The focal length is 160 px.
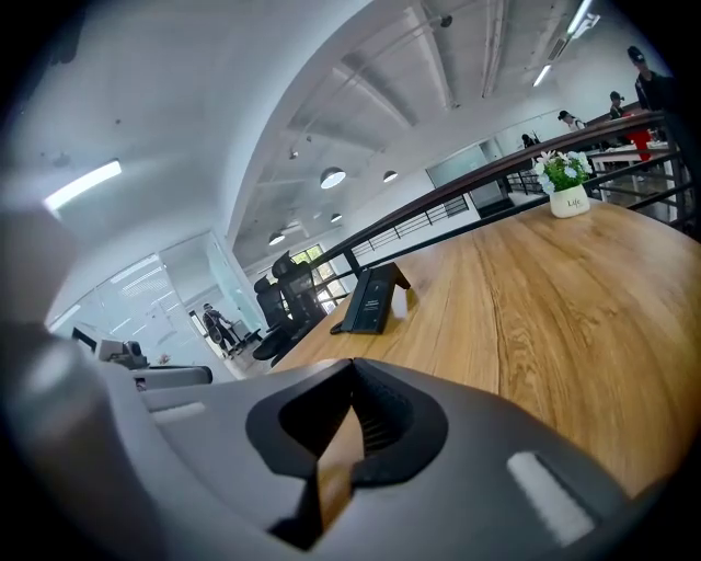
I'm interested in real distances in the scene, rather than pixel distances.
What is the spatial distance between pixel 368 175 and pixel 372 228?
6140 mm

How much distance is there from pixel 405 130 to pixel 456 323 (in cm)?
661.6

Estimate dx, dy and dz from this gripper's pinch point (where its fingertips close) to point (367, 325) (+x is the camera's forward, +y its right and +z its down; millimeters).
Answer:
(260, 41, 48)

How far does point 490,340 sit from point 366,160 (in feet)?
21.691

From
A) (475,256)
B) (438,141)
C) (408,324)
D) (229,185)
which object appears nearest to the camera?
(408,324)

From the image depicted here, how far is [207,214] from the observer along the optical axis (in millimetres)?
2276

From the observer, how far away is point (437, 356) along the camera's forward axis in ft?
0.697

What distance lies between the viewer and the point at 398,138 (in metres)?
4.500

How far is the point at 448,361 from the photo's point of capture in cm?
19.4

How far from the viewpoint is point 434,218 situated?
5600mm

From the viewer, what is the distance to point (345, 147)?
12.522 feet

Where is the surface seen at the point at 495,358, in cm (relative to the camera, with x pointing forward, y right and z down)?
(15.3, 17.4, 9.4)

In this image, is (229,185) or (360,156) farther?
(360,156)

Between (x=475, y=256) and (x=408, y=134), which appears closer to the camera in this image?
(x=475, y=256)

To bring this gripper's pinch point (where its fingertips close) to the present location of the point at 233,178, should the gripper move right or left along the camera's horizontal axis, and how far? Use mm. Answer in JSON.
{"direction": "left", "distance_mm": 1517}

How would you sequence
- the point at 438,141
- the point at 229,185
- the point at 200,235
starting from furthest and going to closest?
the point at 438,141 > the point at 200,235 > the point at 229,185

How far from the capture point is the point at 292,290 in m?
1.472

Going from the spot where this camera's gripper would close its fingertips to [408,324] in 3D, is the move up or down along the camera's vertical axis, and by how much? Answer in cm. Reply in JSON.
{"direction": "down", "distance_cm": 3.6}

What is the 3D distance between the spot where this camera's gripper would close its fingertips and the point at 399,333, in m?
0.235

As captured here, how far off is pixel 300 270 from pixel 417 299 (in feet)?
3.819

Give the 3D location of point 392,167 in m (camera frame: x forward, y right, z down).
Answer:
(5.287, 1.474, -4.213)

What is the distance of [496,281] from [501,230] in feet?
1.159

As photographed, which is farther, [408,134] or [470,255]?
[408,134]

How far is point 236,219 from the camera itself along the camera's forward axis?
86.95 inches

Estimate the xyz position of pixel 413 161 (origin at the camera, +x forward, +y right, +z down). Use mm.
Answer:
(4864, 2135, -4210)

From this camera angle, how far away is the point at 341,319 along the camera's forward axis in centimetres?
53.4

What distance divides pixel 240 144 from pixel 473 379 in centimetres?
247.0
